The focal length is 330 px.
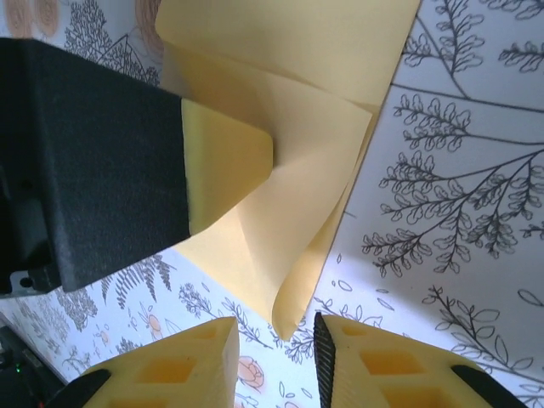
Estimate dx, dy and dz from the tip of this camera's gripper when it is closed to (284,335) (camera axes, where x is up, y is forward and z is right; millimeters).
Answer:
(-17, 40, 3)

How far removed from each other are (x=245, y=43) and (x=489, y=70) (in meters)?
0.07

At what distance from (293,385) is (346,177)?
9.3 centimetres

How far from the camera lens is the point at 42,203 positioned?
78 millimetres

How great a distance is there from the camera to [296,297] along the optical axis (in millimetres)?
126

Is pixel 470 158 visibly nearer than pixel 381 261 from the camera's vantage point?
Yes

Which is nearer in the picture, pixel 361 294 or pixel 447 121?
pixel 447 121

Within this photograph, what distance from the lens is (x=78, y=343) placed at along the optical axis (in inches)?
11.18

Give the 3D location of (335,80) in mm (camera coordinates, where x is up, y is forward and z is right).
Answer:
(36, 98, 18)

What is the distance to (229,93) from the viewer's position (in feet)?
0.40

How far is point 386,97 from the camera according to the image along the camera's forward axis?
0.296 ft

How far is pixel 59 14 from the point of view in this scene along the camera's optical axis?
0.584 ft

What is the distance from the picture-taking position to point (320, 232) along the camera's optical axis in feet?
0.37

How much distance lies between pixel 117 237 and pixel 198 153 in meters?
0.03

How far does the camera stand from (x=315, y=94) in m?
0.10

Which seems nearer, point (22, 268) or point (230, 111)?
point (22, 268)

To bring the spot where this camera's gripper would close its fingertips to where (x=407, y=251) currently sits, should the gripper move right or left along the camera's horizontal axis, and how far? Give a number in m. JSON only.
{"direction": "right", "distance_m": 0.038}

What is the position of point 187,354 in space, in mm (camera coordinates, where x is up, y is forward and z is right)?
(-32, 70, -18)

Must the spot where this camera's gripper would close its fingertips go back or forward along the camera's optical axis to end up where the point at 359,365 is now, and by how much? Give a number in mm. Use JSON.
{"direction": "back", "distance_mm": 29}

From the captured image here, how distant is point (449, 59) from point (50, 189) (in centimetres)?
9.9

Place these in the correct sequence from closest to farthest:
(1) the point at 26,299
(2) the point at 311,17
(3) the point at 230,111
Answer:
(2) the point at 311,17 < (3) the point at 230,111 < (1) the point at 26,299

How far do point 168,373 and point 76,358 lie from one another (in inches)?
11.62

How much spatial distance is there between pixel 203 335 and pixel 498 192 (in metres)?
0.08

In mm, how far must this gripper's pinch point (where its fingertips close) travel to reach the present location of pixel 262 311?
47

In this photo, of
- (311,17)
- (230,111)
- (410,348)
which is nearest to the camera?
(410,348)

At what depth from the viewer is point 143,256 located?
8.6 centimetres

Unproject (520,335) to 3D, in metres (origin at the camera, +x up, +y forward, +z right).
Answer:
(-0.034, 0.084, 0.063)
